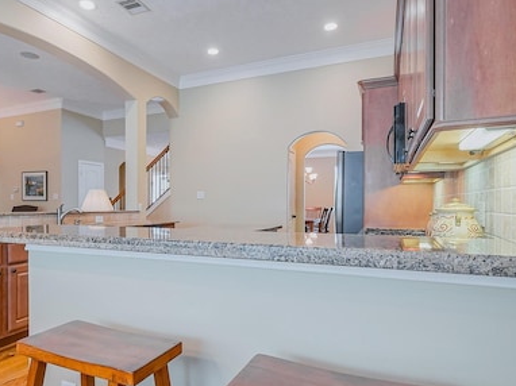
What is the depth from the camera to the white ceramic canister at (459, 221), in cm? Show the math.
Opposite edges: (427, 227), (483, 227)
Real size parallel to the image plane ≈ 26.7 cm
Size in pixels = 483 - 427 = 56 px
Focal length ≈ 360 px
Depth = focal length × real size / size in pixels = 360 × 26.7 / 56 = 171.6 cm
